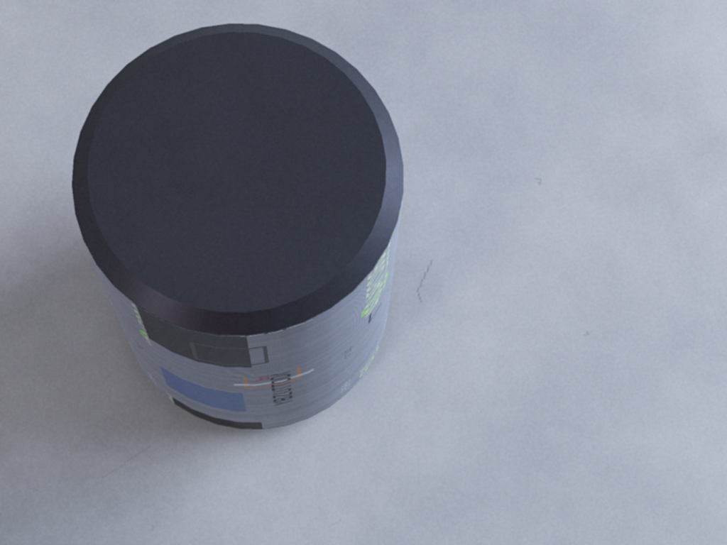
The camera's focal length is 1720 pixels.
- Find how much deeper the spot at pixel x=84, y=272 is than the spot at pixel x=172, y=186 in this image. Use centimeters.
- 10.9 centimeters
- Give me the direct distance from the spot at pixel x=172, y=186 to the can near x=243, y=220. Use centimeters.
- 1.8 centimeters
- I need to know if the spot at pixel x=306, y=130 is closer than 90 centimeters to the camera.
- yes
